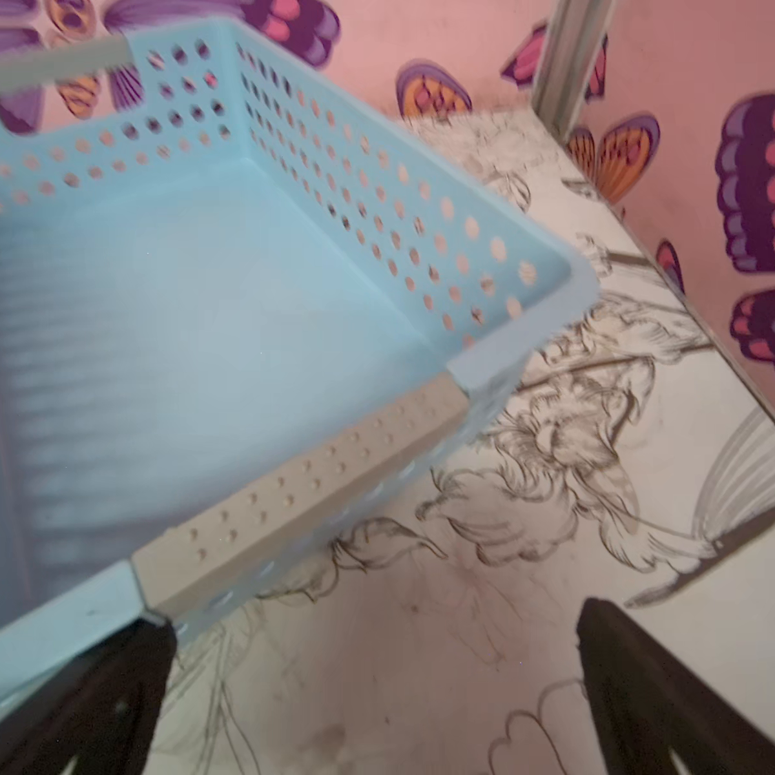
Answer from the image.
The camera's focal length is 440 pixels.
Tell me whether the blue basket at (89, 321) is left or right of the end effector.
The blue basket at (89, 321)? left.
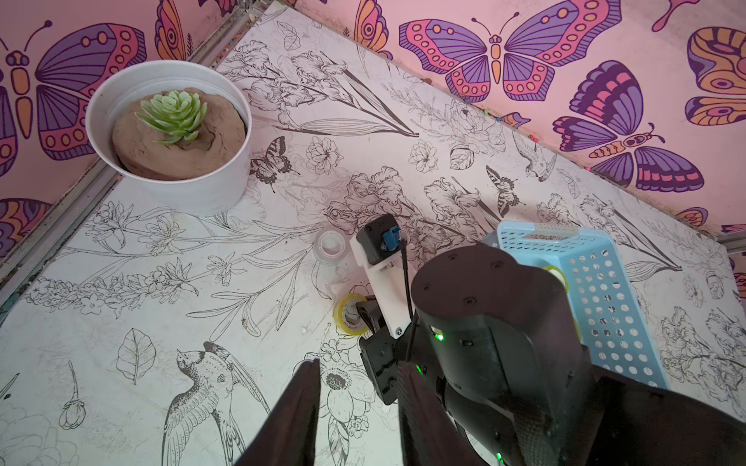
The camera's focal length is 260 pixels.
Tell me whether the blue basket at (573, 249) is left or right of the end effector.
The blue basket at (573, 249)? right.
